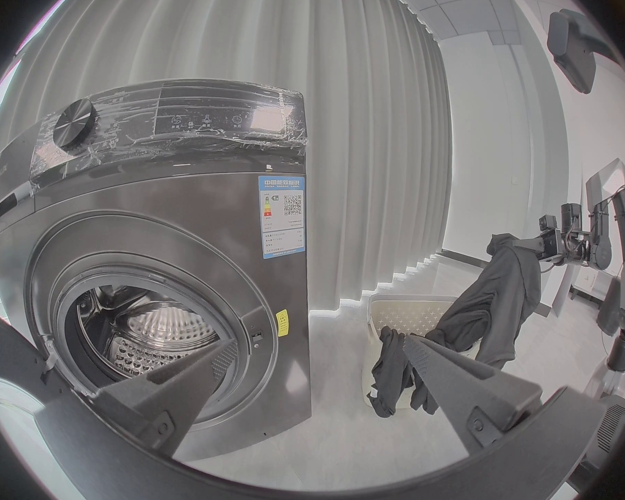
Of the spot at [456, 186] and the spot at [316, 354], which lies nearer to the camera?
The spot at [316, 354].

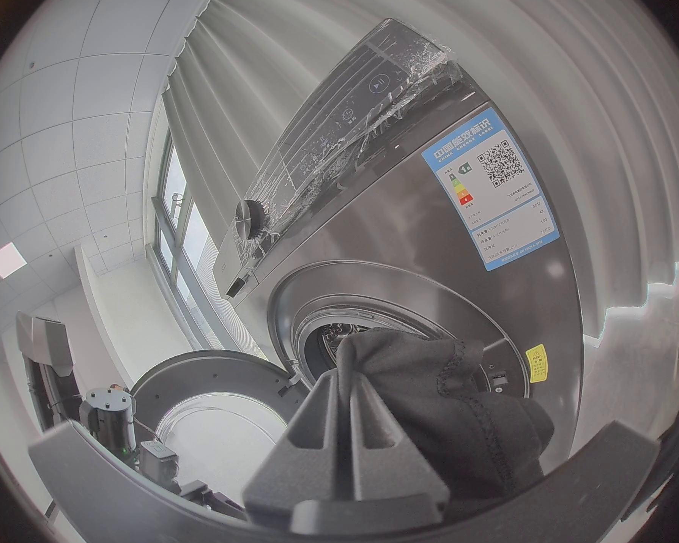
Of the spot at [219, 239] and the spot at [235, 264], which lies nearer to the camera?
The spot at [235, 264].

